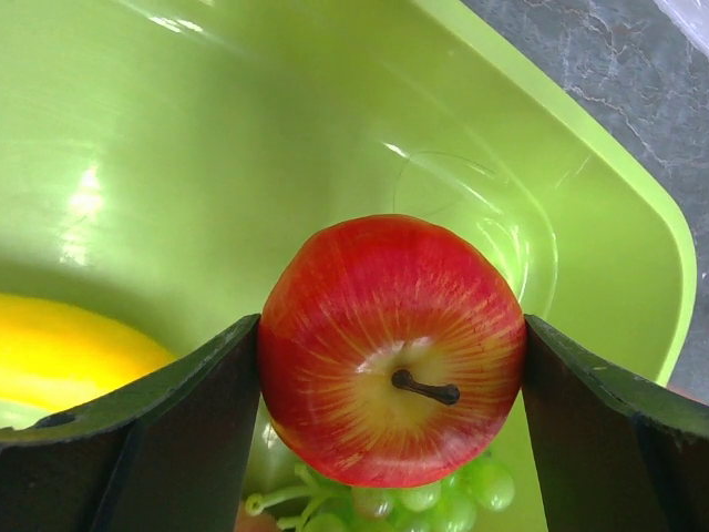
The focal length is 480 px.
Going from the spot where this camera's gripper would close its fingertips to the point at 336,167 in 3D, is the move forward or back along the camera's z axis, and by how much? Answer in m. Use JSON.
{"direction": "forward", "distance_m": 0.055}

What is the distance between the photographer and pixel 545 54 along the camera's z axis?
0.801 feet

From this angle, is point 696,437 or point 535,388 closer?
point 696,437

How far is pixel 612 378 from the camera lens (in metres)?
0.090

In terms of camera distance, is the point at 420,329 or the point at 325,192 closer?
the point at 420,329

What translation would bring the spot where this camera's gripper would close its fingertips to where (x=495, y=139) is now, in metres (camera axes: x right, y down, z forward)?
(0.042, -0.068, 0.031)

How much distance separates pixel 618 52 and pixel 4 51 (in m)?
0.286

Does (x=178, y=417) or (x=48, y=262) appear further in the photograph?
(x=48, y=262)

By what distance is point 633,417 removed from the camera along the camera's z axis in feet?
0.234

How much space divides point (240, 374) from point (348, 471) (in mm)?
36

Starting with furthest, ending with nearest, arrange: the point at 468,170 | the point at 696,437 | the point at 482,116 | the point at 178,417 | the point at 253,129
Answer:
the point at 468,170
the point at 253,129
the point at 482,116
the point at 178,417
the point at 696,437

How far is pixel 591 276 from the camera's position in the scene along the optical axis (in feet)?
0.706

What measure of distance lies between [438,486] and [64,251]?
6.45 inches

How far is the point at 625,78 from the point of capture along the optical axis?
267mm

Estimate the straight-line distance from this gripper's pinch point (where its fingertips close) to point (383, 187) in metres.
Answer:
0.084

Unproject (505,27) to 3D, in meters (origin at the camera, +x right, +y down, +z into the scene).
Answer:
(0.075, -0.119, 0.232)

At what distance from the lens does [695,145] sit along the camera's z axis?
1.000ft

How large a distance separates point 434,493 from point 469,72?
152 mm

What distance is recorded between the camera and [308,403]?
11.7 centimetres

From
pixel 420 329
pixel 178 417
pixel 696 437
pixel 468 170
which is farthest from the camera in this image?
pixel 468 170

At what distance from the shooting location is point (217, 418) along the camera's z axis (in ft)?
0.346

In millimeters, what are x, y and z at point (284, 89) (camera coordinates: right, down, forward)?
(-27, -68, 188)

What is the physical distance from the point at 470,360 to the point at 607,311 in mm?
128

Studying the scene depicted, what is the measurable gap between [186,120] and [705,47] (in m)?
0.315

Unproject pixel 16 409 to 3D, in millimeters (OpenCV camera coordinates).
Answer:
(-123, 52, 186)

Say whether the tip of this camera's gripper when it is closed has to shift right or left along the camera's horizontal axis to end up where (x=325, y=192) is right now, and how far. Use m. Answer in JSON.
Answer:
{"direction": "left", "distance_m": 0.024}

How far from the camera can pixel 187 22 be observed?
171 mm
